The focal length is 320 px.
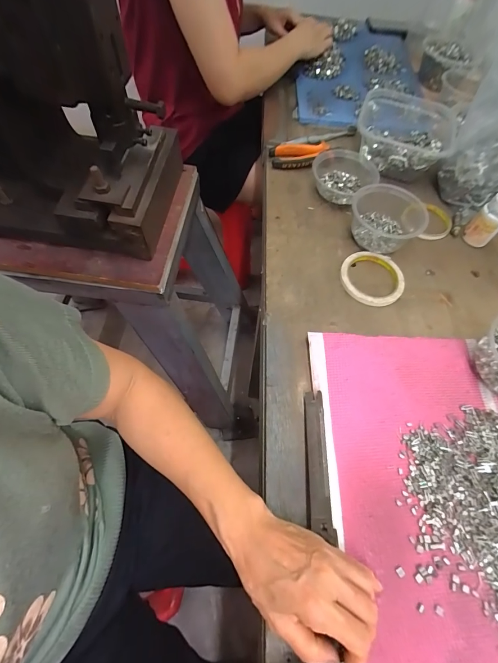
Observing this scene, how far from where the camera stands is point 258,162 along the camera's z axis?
30.94 inches

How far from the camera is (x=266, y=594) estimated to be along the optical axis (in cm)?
25.8

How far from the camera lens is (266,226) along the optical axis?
0.519 meters

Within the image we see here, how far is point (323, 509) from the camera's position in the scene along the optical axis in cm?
31.7

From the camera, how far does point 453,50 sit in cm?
75.0

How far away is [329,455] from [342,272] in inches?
10.57

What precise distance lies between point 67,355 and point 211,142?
719mm

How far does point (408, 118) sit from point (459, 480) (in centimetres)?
72.0

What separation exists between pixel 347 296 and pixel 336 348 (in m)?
0.099

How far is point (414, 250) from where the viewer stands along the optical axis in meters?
0.515

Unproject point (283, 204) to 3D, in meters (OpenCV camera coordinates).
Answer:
(0.061, -0.223, 0.550)

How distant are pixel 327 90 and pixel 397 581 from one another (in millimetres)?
901

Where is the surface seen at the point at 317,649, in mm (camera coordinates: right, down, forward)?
(57, 260, 256)

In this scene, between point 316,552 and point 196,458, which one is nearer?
point 316,552

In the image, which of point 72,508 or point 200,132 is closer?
point 72,508

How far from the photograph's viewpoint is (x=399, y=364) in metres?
0.410

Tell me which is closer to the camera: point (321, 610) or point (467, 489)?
point (321, 610)

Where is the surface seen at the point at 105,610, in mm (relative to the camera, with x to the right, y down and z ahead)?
(-168, 330, 382)

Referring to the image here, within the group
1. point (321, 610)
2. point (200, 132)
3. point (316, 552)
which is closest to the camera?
point (321, 610)

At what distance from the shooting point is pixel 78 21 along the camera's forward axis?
1.015 feet

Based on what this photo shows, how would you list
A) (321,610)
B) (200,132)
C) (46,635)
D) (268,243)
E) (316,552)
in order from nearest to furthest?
1. (321,610)
2. (316,552)
3. (46,635)
4. (268,243)
5. (200,132)

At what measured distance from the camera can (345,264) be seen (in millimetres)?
485

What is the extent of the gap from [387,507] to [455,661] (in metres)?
0.127
